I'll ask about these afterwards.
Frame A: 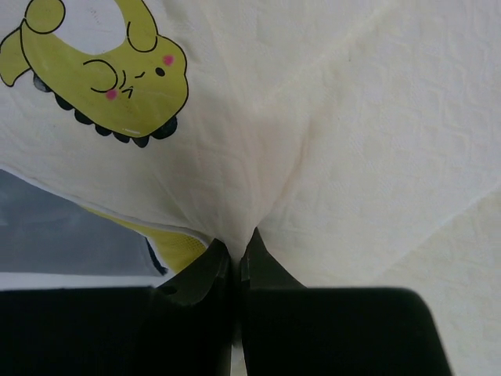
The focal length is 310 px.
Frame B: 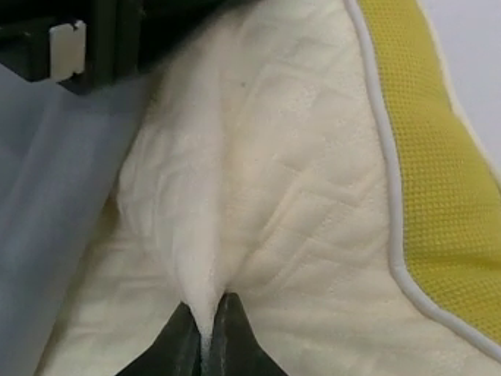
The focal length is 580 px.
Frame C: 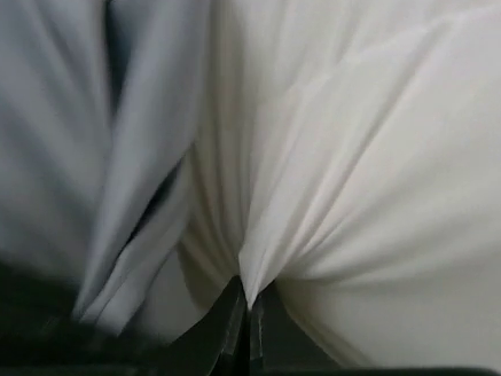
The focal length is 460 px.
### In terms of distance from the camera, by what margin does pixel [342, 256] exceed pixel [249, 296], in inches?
1.2 inches.

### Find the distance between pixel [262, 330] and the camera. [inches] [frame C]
3.6 inches.

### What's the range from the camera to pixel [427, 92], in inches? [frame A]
8.1 inches.

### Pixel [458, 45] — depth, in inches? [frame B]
15.8 inches.

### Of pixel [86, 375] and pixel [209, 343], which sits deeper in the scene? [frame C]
Pixel [209, 343].

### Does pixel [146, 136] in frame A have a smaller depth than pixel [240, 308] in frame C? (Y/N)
N.

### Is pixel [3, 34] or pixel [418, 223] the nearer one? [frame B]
Pixel [3, 34].

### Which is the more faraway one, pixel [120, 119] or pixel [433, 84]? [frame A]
Pixel [433, 84].

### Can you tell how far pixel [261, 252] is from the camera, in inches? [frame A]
4.1 inches.

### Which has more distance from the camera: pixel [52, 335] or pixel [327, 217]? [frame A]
Pixel [327, 217].

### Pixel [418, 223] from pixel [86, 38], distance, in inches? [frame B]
3.9 inches.

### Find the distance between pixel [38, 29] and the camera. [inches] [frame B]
4.3 inches.

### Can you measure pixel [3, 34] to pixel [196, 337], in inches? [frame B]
2.6 inches.

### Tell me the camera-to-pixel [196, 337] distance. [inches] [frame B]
4.3 inches.

